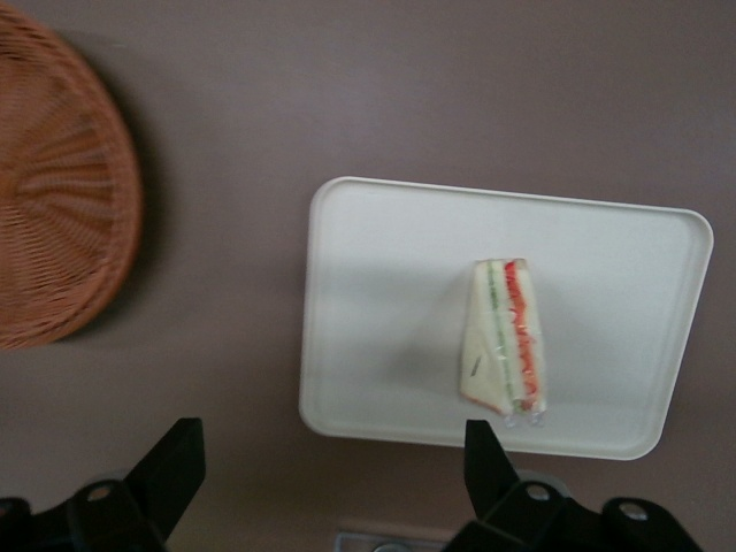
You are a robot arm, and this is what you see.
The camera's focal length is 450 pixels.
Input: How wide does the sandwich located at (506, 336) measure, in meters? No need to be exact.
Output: 0.08
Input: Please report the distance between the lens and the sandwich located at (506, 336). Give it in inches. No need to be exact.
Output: 15
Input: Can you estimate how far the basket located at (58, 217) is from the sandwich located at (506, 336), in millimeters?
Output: 426
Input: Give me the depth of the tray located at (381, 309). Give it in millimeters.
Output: 443
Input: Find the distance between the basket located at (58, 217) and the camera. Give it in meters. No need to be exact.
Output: 0.42
